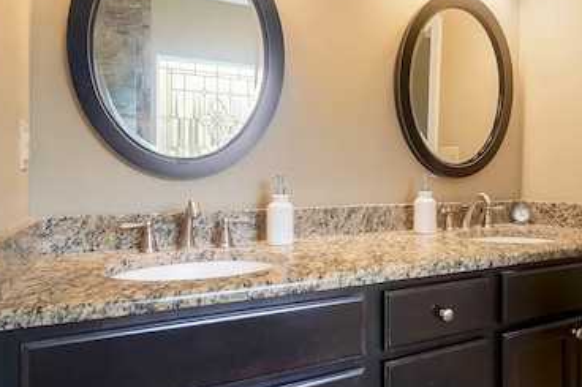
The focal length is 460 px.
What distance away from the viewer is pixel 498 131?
1927 mm

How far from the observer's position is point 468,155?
1886mm

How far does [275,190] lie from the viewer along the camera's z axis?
156cm

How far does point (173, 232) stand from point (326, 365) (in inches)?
25.2

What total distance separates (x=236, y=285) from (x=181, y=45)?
86 cm

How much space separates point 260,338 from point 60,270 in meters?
0.49

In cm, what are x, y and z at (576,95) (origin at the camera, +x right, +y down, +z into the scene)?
(117, -40, 173)

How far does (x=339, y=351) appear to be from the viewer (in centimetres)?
102

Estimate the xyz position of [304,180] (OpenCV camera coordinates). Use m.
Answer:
(0.06, -0.04, 1.61)

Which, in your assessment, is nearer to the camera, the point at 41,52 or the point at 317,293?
the point at 317,293

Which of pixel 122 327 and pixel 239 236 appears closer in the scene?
pixel 122 327

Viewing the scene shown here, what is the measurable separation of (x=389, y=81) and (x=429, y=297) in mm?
935

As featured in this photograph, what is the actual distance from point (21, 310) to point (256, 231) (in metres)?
0.78

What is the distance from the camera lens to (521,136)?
199 centimetres

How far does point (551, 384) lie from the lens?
129cm

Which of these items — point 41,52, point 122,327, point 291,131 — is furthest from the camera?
point 291,131

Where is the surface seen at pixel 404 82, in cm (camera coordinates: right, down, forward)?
(44, -43, 174)

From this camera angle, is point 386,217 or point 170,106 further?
point 386,217

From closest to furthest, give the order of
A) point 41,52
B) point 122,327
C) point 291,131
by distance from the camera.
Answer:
point 122,327, point 41,52, point 291,131

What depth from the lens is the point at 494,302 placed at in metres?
1.21

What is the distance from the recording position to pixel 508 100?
1.95 meters

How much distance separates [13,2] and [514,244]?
1558 mm

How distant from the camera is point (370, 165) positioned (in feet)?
5.64
